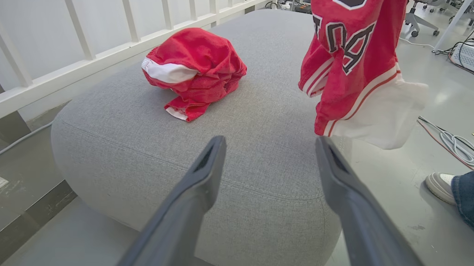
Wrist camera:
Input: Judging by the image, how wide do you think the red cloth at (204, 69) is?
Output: To grasp the red cloth at (204, 69), the gripper must open about 11.2 cm.
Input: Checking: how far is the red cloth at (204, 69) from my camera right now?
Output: Seen from the camera, the red cloth at (204, 69) lies at a depth of 32.8 cm.
